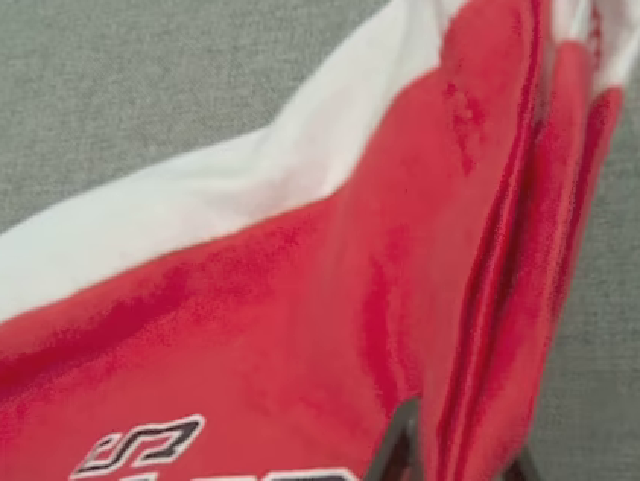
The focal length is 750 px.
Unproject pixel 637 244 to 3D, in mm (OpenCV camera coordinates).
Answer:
(62, 0, 142)

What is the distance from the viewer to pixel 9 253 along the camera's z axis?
0.161 meters

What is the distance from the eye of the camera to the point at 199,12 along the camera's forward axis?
22.3 cm

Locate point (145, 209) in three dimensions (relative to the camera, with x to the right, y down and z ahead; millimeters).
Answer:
(-33, -5, 152)

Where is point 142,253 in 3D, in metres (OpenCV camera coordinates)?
(-0.034, 0.003, 0.150)

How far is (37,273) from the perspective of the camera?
157 millimetres

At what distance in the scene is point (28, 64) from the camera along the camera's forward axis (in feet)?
0.806

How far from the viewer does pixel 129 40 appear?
0.230 m

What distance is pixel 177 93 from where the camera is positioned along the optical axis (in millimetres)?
212

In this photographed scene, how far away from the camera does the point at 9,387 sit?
0.160 meters

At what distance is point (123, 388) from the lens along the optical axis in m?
0.148

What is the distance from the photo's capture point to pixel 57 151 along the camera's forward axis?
8.77 inches
